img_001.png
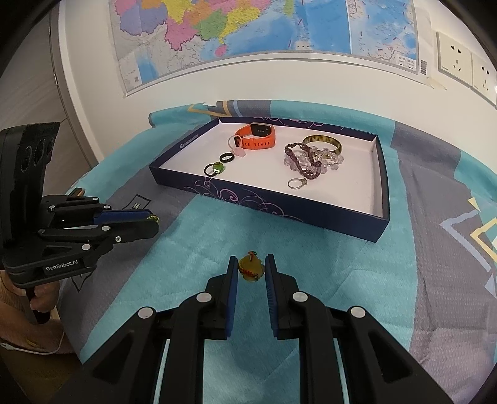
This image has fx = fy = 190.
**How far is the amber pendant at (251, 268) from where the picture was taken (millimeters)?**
118 millimetres

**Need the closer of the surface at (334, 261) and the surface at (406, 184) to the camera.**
The surface at (334, 261)

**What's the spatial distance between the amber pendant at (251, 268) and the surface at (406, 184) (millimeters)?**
234 millimetres

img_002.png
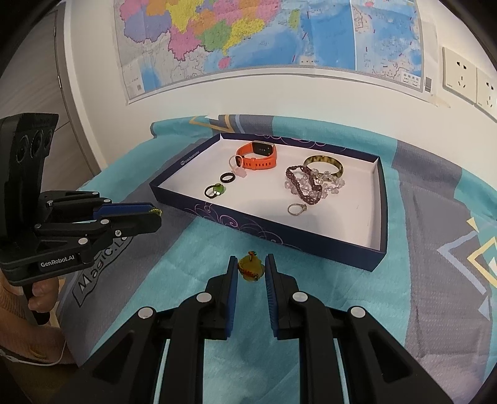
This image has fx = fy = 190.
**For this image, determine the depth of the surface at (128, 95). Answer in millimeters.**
528 millimetres

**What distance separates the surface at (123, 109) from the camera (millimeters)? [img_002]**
597 millimetres

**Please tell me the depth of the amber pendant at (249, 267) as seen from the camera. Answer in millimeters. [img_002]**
119 millimetres

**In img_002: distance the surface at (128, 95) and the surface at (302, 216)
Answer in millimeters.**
787 millimetres

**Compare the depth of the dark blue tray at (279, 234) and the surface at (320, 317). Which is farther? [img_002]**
The dark blue tray at (279, 234)

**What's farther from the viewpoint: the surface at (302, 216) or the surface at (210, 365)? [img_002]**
The surface at (302, 216)

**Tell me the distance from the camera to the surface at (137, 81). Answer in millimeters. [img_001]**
465 millimetres

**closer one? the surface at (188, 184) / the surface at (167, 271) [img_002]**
The surface at (167, 271)

